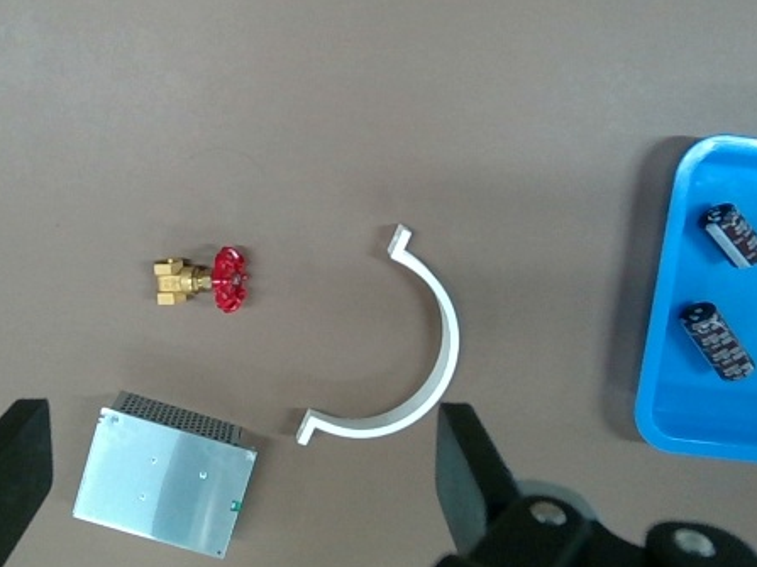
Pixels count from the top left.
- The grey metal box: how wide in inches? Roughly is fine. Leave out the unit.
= 5
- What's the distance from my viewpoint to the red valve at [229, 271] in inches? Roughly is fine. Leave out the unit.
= 20
